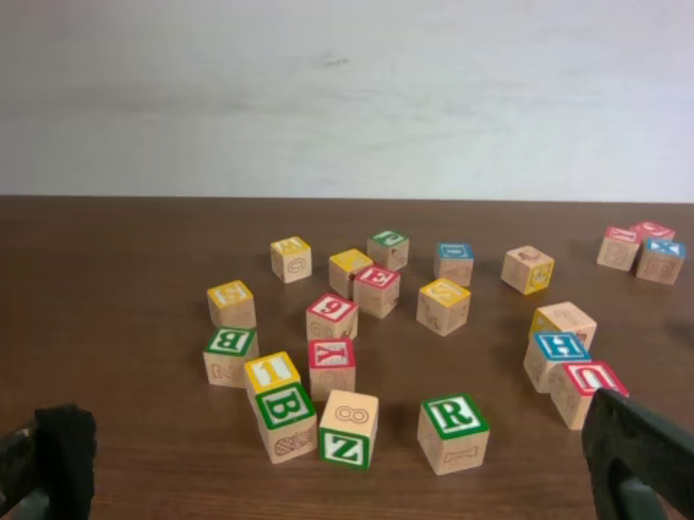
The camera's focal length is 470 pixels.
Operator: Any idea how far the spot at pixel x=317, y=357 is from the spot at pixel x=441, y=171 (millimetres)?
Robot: 366 millimetres
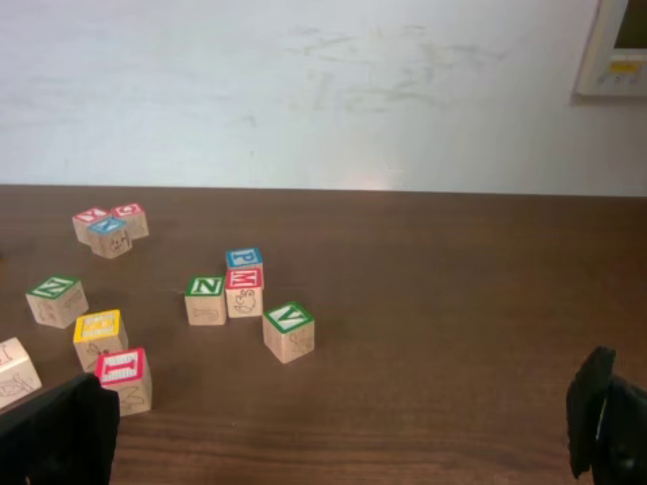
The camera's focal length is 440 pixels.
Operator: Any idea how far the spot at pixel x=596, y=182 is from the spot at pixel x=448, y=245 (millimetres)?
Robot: 305 millimetres
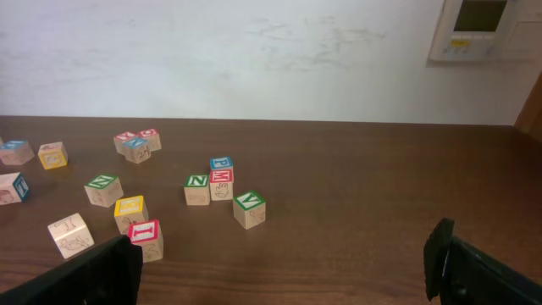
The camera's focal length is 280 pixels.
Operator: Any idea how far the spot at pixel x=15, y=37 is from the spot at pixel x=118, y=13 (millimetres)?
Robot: 218 millimetres
